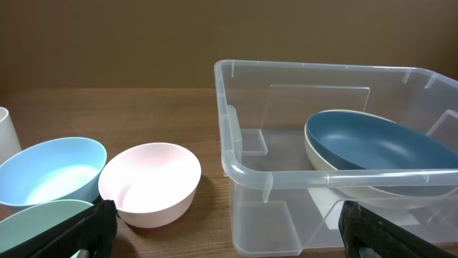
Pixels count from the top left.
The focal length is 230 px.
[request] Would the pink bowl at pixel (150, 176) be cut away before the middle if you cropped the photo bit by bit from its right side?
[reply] no
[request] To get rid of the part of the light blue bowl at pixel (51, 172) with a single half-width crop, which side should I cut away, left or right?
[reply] left
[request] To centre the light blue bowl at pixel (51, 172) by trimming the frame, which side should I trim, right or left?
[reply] right
